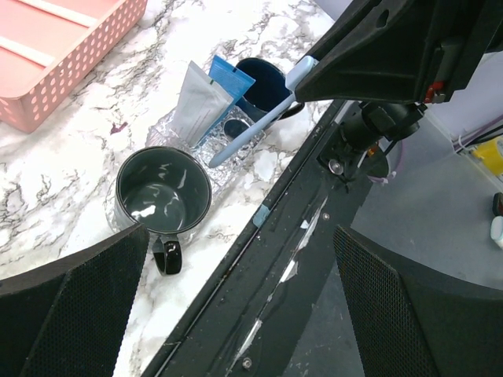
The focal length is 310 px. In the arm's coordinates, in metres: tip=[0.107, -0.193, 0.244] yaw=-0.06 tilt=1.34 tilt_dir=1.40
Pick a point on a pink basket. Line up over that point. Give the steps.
Pink basket: at (53, 42)
Going straight down, the gripper lands at: (157, 291)
Error right in the picture: about -0.173 m
Error up in the picture: about 0.292 m
Picture right, in the arm's axes = (cos(yaw), sin(yaw)) = (cos(-0.06), sin(-0.06)) = (0.998, -0.060)
Picture up, in the arm's axes = (-sin(yaw), cos(yaw)) = (0.060, 0.998)
Move = error right * picture right + error up * picture up = -0.173 * (0.998, -0.060) + 0.292 * (0.060, 0.998) = (-0.155, 0.302) m
New position = tip + move = (0.107, -0.193) + (-0.155, 0.302) = (-0.048, 0.109) m
Length of the move = sqrt((-0.155)^2 + 0.302^2) = 0.339 m
Already lined up (within 0.02 m)? 0.339 >= 0.02, so no
